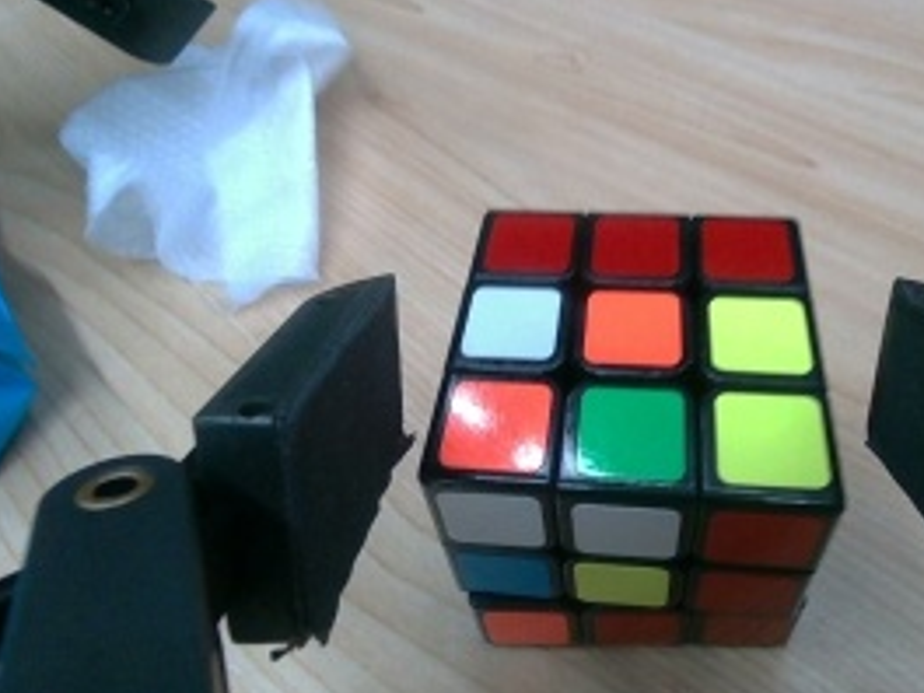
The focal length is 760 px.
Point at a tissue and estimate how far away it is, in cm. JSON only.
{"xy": [215, 141], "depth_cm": 22.1}
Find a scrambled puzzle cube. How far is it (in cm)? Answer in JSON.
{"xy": [635, 404], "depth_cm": 8.8}
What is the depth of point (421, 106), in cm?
26.4
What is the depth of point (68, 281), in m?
0.214
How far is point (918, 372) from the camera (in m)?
0.090
